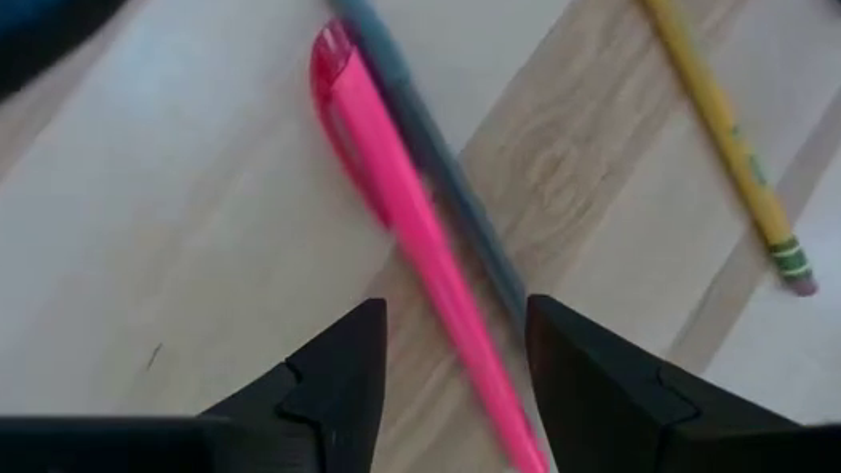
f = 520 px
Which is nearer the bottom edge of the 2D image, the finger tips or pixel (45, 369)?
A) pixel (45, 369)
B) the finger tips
A
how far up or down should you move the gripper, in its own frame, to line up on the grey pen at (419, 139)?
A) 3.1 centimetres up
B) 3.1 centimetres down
A
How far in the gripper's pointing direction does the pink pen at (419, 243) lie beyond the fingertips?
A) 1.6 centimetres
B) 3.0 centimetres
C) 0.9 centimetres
B
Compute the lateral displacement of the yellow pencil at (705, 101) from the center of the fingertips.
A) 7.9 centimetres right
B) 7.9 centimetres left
A
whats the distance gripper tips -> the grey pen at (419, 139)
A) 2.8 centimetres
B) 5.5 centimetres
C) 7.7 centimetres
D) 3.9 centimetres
B
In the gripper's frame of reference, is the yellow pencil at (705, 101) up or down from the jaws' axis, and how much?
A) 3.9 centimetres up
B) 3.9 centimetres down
A
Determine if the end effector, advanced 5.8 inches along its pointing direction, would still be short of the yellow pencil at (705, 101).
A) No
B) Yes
A
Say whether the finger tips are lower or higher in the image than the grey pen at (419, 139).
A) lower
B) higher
A
